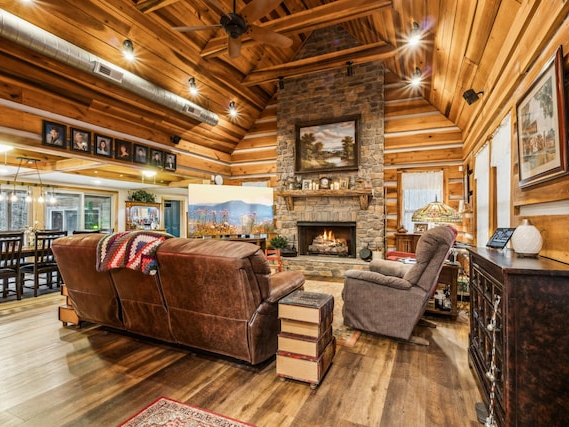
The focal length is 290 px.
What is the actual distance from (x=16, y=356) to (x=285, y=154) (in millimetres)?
5602

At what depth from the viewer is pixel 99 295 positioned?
2.81 m

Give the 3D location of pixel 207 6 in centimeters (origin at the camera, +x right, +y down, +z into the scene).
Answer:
(-113, -304, 428)

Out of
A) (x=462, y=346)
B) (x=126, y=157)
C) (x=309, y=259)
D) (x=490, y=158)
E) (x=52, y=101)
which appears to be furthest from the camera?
(x=309, y=259)

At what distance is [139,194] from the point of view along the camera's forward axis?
31.7 ft

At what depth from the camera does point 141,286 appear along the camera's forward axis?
250 centimetres

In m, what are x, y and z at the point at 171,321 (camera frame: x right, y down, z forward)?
(-0.96, 0.92, 2.47)

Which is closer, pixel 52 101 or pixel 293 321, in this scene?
pixel 293 321

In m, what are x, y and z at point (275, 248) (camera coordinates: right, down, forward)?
(-0.20, 0.78, 6.50)

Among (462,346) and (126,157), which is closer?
(462,346)

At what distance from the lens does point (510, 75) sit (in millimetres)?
2550

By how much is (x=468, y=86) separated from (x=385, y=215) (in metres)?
2.82

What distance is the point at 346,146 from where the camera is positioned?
6256 millimetres

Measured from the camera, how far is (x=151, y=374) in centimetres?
225

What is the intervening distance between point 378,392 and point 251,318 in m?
1.03

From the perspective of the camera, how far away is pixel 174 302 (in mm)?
2382

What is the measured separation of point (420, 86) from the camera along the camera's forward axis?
5.51 metres

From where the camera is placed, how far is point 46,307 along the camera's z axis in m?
3.99

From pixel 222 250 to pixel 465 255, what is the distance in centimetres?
380

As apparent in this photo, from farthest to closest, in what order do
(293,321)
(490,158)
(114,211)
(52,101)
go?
(114,211)
(52,101)
(490,158)
(293,321)

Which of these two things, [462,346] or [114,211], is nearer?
[462,346]

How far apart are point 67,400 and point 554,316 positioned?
9.26 feet

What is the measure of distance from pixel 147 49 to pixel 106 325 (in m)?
3.82
